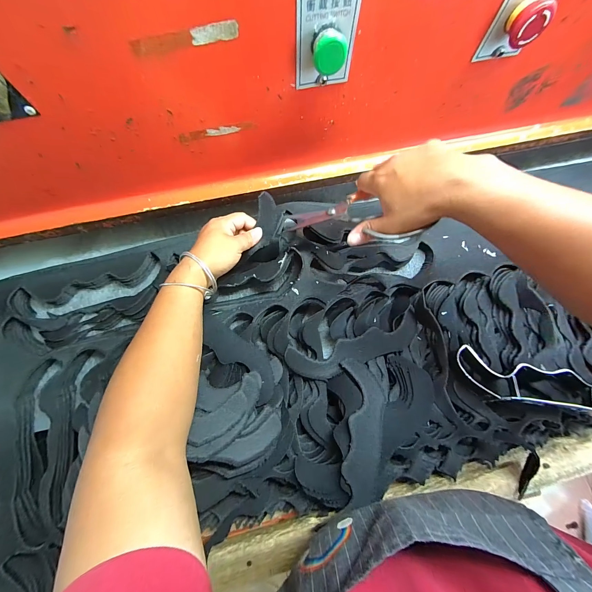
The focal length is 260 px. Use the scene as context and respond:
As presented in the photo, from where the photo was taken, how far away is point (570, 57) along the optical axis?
338 millimetres

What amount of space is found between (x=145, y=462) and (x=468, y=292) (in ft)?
1.629

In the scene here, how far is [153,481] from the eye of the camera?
21.6 cm

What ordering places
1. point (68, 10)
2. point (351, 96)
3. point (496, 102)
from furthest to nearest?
point (496, 102) > point (351, 96) > point (68, 10)

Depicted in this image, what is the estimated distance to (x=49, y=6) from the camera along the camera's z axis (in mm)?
200

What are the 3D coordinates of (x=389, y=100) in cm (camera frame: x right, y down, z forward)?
(12.1, -25.4, 34.1)

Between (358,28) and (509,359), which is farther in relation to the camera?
(509,359)

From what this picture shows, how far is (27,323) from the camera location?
414 mm

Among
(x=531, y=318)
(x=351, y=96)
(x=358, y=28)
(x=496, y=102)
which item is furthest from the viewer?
(x=531, y=318)

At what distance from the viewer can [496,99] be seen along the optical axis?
1.250ft

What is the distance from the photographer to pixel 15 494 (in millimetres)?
347

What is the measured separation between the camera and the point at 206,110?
11.95 inches

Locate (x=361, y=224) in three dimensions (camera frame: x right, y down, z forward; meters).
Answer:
(0.079, -0.085, 0.314)

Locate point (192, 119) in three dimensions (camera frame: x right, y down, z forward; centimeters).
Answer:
(-12.0, -20.6, 30.6)

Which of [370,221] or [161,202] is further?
[161,202]

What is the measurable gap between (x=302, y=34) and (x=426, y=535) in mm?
433

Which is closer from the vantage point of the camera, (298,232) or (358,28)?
(358,28)

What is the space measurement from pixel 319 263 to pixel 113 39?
0.322 meters

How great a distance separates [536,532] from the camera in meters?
0.197

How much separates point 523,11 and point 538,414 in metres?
0.475

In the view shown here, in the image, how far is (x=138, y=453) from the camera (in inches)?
8.86

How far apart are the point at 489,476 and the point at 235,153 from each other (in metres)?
0.567

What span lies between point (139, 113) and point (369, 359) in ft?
1.412
